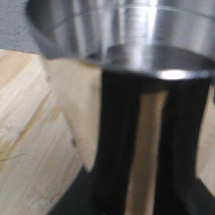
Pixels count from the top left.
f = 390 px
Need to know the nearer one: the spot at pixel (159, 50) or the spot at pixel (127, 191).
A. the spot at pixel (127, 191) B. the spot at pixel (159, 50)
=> A
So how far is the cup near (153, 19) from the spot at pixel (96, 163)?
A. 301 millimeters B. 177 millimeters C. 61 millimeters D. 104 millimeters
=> C
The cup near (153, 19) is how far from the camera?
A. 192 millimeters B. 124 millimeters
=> B
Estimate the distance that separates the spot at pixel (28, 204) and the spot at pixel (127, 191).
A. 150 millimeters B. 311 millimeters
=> A
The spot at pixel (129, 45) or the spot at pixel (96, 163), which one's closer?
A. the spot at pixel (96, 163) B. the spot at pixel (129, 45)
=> A
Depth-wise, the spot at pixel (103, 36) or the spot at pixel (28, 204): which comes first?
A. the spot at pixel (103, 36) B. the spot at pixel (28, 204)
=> A
